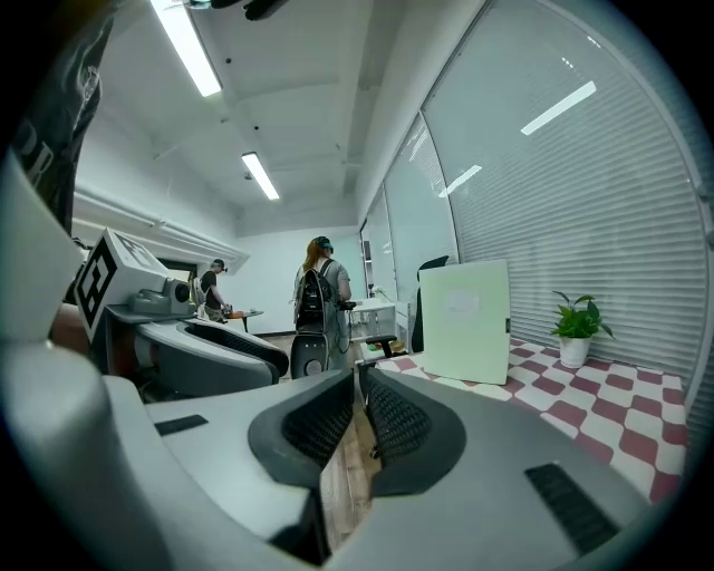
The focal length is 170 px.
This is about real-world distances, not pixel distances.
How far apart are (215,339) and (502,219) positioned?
39.60 inches

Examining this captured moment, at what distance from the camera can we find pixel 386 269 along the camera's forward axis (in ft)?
7.701

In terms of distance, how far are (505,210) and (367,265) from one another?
132.48 inches

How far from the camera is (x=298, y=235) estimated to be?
390.4 centimetres

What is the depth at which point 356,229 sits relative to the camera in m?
4.112

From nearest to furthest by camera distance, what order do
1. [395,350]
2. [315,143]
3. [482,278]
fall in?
[482,278] < [395,350] < [315,143]

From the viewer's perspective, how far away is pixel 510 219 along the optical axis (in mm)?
571

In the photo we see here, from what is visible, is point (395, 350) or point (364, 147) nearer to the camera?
point (395, 350)

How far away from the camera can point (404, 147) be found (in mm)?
1368

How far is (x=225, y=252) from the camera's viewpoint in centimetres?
300.3

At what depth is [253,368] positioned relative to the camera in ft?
0.270

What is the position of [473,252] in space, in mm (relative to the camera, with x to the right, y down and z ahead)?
(642, -181, 833)

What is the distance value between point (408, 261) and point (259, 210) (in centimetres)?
411.8

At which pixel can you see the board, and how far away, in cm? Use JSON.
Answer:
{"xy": [468, 320], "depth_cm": 38.8}

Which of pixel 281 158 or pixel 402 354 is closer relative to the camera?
pixel 402 354

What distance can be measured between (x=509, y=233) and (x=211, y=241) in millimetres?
3720

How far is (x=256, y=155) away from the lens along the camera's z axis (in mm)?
1709

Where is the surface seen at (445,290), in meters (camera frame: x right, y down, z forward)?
(0.235, 0.015, 0.429)

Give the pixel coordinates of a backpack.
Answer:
(315, 302)
